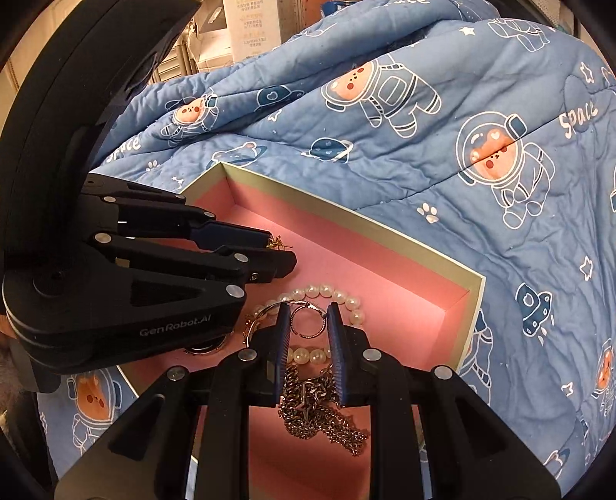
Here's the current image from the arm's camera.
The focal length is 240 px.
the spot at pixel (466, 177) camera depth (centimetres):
16.6
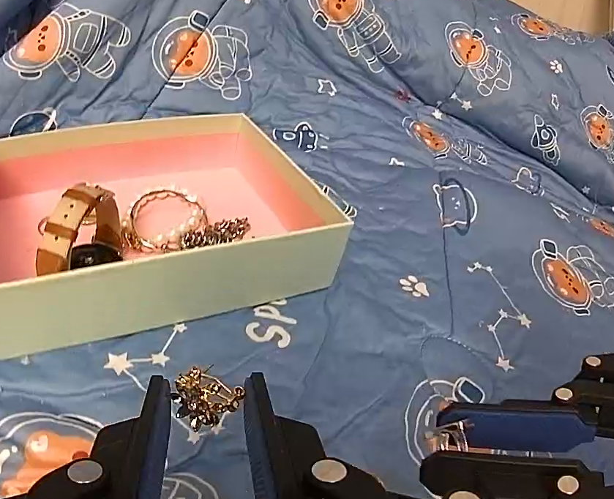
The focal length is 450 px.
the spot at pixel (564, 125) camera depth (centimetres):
55.0
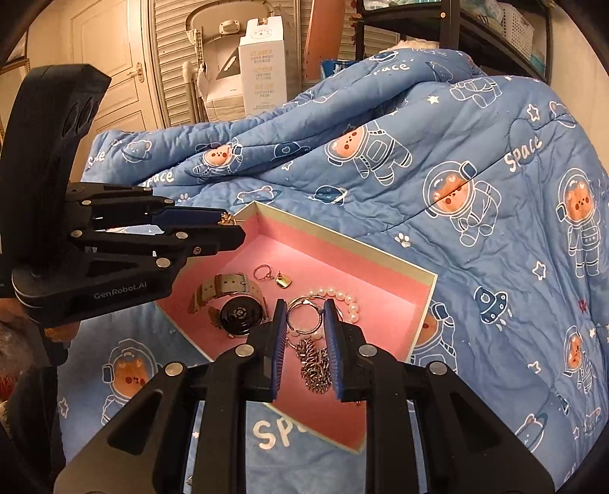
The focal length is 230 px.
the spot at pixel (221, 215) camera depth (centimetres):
16.3
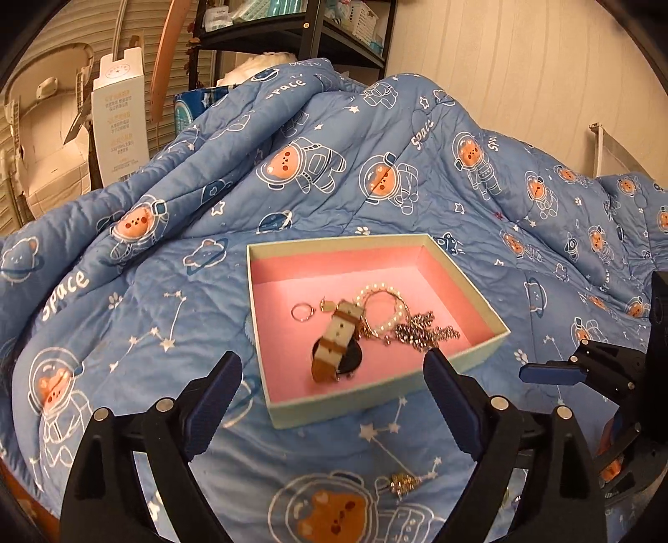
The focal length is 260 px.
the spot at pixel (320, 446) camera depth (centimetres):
14.4
